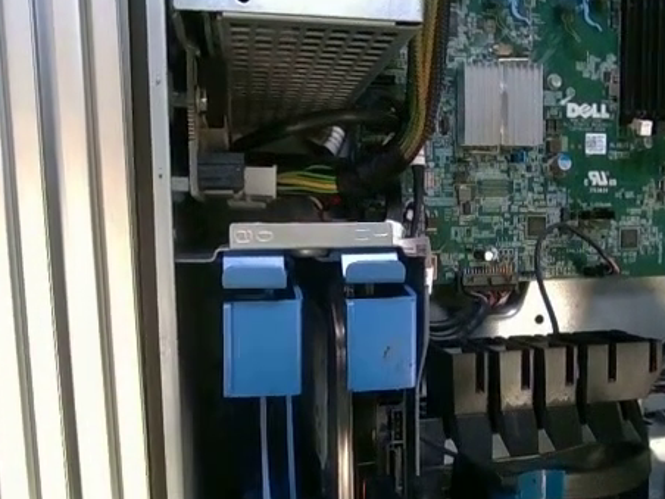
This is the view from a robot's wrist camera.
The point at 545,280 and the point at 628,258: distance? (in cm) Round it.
~5 cm
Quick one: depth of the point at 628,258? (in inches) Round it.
Looks like 13 in.
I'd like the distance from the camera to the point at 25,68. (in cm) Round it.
It's roughly 29 cm from the lens.
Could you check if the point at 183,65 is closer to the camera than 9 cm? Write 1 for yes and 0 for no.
0
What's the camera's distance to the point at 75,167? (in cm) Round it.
Approximately 30 cm.
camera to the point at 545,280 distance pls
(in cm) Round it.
Approximately 32 cm.
